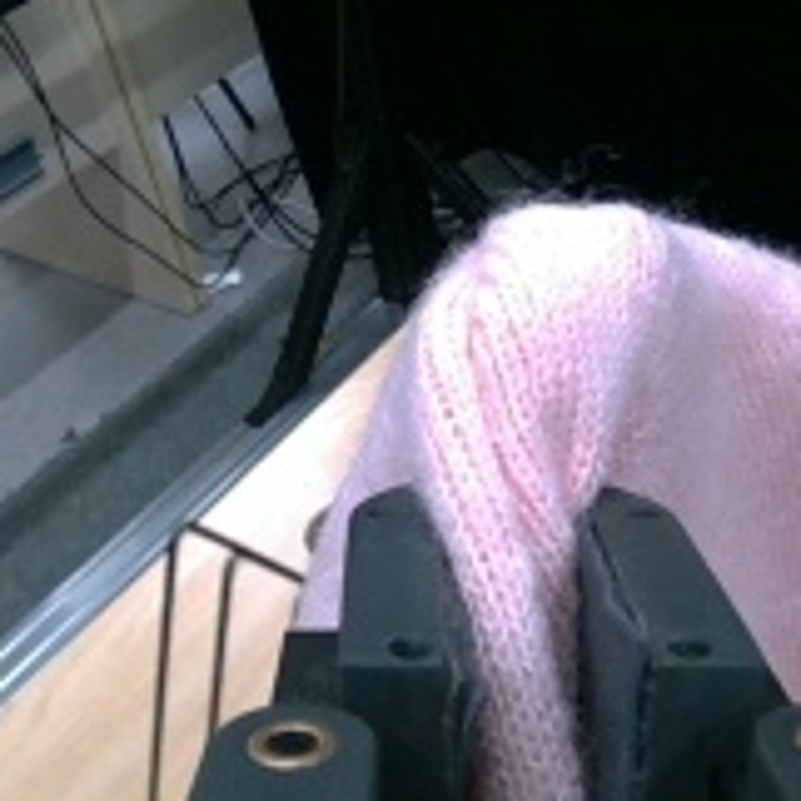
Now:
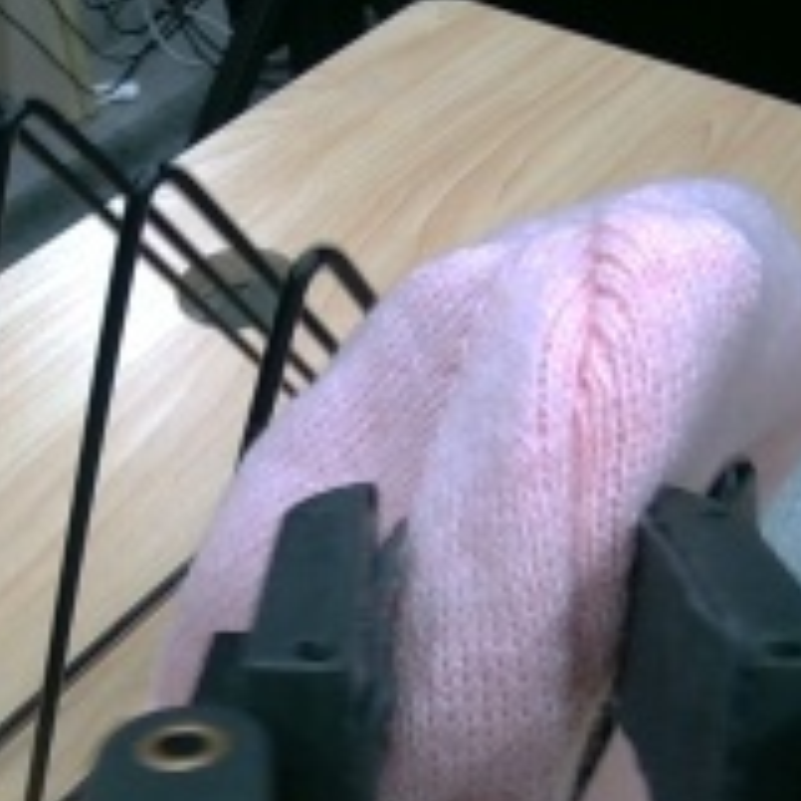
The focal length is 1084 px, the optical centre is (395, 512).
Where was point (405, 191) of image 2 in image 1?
hidden
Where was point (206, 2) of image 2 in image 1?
[290, 190]
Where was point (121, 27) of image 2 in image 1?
[220, 221]
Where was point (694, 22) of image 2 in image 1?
[720, 172]
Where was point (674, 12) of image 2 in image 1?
[701, 165]
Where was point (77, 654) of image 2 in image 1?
out of view
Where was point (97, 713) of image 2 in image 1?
out of view
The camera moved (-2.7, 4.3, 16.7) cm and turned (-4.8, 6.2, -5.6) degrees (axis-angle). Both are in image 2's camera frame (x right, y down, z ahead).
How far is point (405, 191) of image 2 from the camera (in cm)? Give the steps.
Match in image 1: hidden, so can't triangulate
Depth by eye ≈ 45.9 cm
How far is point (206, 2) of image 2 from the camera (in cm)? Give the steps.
Match in image 1: (290, 190)
Lens distortion: small
Without the rotation = (290, 190) rotated by (4.8, -6.2, 5.6) degrees = (203, 68)
Shift in y = 68 - 2 = 66 px
Pixels from centre = 68 - 512 = -444 px
Depth = (focal length * move down - pixels from centre * move ahead) / shift = (1084 * 4.3 - (-444) * 16.7) / 66 = (4661.2 - (-7414.8)) / 66 = 12076 / 66 = 183.0 cm
